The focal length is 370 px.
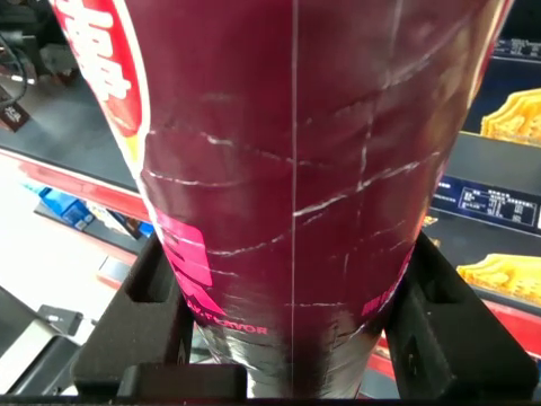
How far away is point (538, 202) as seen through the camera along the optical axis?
25.8 centimetres

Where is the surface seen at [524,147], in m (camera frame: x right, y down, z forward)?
(0.273, -0.060, 0.403)

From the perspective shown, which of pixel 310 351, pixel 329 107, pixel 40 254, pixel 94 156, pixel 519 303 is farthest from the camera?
pixel 40 254

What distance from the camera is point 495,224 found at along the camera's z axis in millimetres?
258

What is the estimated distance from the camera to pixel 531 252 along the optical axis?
0.862 feet

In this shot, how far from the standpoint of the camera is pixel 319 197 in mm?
58

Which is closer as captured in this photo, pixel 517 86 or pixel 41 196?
pixel 517 86

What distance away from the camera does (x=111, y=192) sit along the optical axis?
53.1 cm

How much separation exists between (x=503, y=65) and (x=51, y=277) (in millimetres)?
1743

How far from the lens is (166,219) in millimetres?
68

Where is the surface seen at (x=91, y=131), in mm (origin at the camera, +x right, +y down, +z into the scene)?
(-300, -120, 606)

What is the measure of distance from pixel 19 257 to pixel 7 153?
4.059ft

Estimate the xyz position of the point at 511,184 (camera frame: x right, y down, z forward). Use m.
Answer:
(0.248, -0.019, 0.386)

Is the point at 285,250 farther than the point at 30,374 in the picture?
No

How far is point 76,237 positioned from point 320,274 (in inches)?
44.44

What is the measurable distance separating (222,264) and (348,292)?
2.7 cm

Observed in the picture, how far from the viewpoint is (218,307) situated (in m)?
0.083

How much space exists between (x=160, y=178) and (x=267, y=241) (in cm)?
2.1

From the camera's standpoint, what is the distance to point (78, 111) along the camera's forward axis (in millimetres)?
647

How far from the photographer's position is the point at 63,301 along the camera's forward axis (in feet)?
4.894

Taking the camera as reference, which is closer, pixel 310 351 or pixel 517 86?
pixel 310 351

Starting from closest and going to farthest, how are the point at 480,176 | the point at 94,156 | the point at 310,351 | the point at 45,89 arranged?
the point at 310,351, the point at 480,176, the point at 94,156, the point at 45,89
